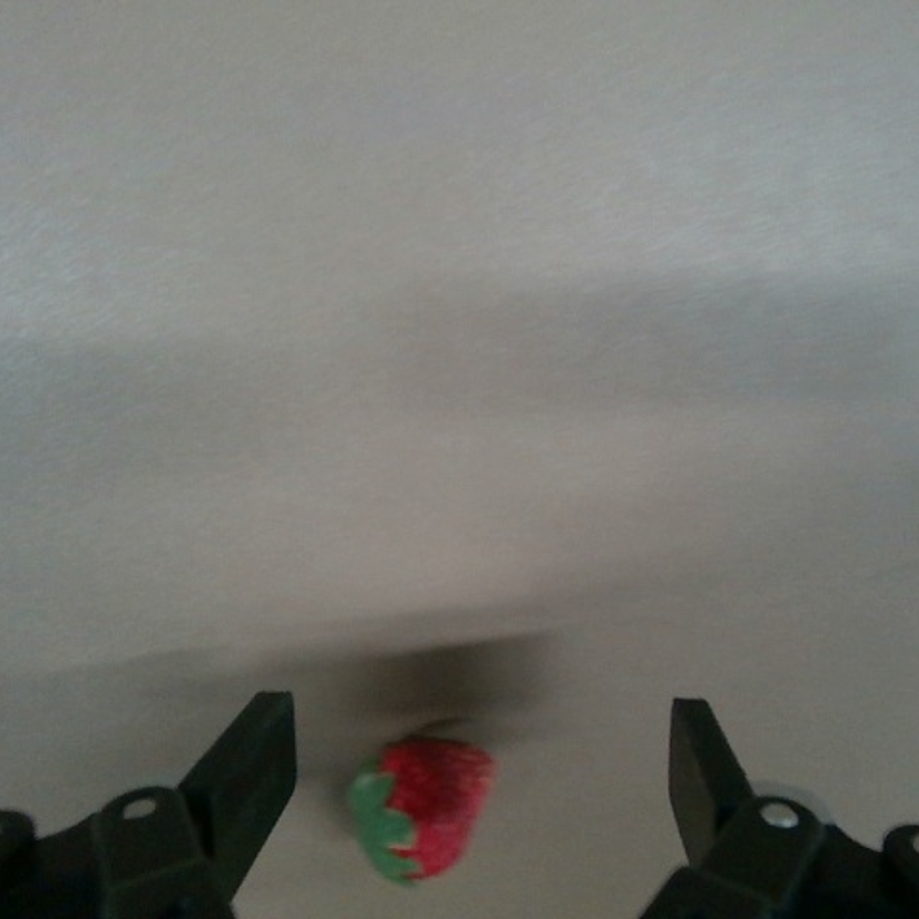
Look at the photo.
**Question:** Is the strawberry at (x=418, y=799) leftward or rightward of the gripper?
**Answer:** left

